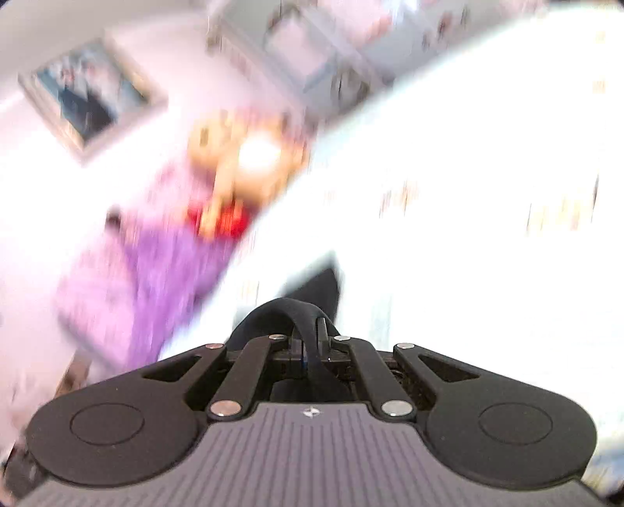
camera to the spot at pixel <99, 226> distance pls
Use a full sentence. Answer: From the lens, the spot at pixel <99, 226> is about 104.6 cm away.
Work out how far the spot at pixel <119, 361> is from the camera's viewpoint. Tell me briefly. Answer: The depth of the spot at pixel <119, 361> is 87.5 cm.
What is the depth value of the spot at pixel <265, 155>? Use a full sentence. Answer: In this image, the depth of the spot at pixel <265, 155> is roughly 131.6 cm.
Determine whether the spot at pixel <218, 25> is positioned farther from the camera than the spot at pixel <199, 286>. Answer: Yes.
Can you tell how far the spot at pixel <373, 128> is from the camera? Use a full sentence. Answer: The spot at pixel <373, 128> lies at roughly 101.1 cm from the camera.
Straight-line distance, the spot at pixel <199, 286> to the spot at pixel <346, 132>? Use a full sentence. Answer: Measured point to point, the spot at pixel <199, 286> and the spot at pixel <346, 132> are 95.2 cm apart.
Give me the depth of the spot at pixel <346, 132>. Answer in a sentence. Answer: The distance from the camera to the spot at pixel <346, 132> comes out to 129.0 cm.
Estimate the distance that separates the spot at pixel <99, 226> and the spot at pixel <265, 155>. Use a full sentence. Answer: Taking depth into account, the spot at pixel <99, 226> and the spot at pixel <265, 155> are 85.9 cm apart.
